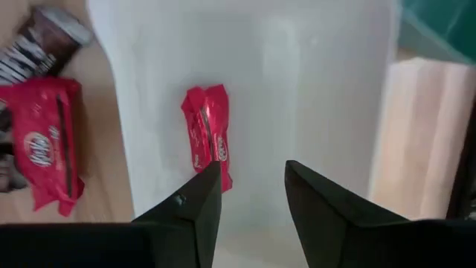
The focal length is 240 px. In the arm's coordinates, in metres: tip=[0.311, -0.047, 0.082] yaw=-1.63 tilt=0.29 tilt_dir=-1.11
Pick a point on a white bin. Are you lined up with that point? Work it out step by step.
White bin: at (298, 53)
Spot straight below the gripper: (226, 137)
Error right in the picture ≈ 0.060 m
Error up in the picture ≈ 0.062 m
Picture right, in the arm's axes = (cos(yaw), sin(yaw)) = (cos(-1.63), sin(-1.63)) = (-0.059, -0.998)
Picture up, in the arm's axes = (-sin(yaw), cos(yaw)) = (0.998, -0.059)
Move = error right × picture right + error up × picture up = 0.060 × (-0.059, -0.998) + 0.062 × (0.998, -0.059) = (0.058, -0.064) m
Goal = tip + move = (0.311, -0.047) + (0.058, -0.064) = (0.369, -0.111) m
Distance to move = √(0.058² + (-0.064)²) = 0.086 m
Lined up (within 0.02 m)? 0.086 ≥ 0.02, so no
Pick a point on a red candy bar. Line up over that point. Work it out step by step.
Red candy bar: at (205, 107)
Spot straight below the gripper: (226, 137)
Error right in the picture ≈ -0.015 m
Error up in the picture ≈ 0.023 m
Picture right, in the arm's axes = (cos(yaw), sin(yaw)) = (cos(-1.63), sin(-1.63)) = (-0.059, -0.998)
Picture up, in the arm's axes = (-sin(yaw), cos(yaw)) = (0.998, -0.059)
Move = error right × picture right + error up × picture up = -0.015 × (-0.059, -0.998) + 0.023 × (0.998, -0.059) = (0.024, 0.014) m
Goal = tip + move = (0.311, -0.047) + (0.024, 0.014) = (0.335, -0.033) m
Distance to move = √(0.024² + 0.014²) = 0.028 m
Lined up before the move (within 0.02 m)? 0.028 ≥ 0.02, so no
